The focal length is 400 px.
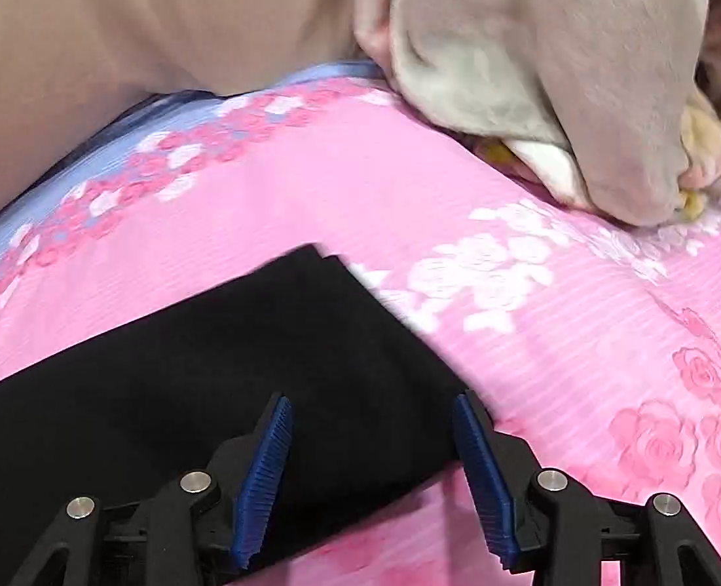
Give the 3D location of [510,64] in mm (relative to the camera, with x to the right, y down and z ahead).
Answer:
(109, -169, 251)

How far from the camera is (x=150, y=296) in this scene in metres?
0.217

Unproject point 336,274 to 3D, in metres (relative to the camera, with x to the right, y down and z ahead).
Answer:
(-0.011, -0.009, 0.198)

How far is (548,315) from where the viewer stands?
16.2 centimetres

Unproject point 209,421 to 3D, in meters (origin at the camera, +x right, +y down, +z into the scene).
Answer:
(-0.061, 0.052, 0.151)

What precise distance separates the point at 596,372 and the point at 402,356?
80 mm

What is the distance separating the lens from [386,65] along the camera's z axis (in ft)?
1.041

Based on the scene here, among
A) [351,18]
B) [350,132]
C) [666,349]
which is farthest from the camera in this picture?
[351,18]

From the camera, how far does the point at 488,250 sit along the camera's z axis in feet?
0.635

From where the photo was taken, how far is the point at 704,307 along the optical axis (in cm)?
19.5

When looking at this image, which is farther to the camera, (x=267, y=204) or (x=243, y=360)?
(x=267, y=204)

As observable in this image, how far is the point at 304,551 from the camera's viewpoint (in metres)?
0.118

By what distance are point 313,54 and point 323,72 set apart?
0.026 meters

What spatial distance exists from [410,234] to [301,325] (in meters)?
0.076

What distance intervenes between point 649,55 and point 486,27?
0.403ft

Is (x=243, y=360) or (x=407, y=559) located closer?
(x=407, y=559)

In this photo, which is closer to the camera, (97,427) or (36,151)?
(97,427)

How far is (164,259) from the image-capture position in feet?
0.781

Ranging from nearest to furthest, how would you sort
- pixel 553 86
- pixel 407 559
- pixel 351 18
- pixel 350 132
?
pixel 407 559 < pixel 553 86 < pixel 350 132 < pixel 351 18

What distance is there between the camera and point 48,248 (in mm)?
285

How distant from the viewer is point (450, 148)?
26.4 centimetres

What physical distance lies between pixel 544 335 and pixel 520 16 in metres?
0.225

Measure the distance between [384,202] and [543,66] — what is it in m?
0.155
